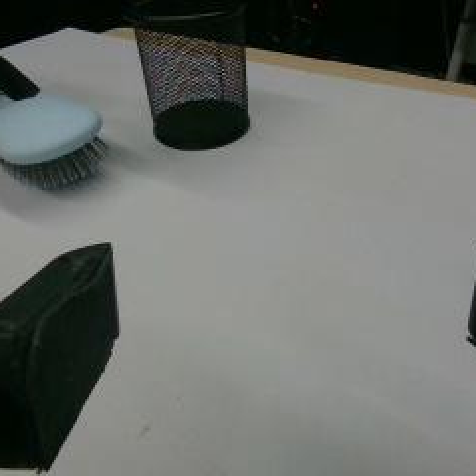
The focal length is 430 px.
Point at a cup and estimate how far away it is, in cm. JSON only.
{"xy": [189, 30], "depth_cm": 28.5}
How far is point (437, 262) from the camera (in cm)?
23.8
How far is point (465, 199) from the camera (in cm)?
28.1
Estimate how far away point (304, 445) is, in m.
0.168
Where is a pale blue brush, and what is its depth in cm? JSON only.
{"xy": [38, 129], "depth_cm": 29.6}
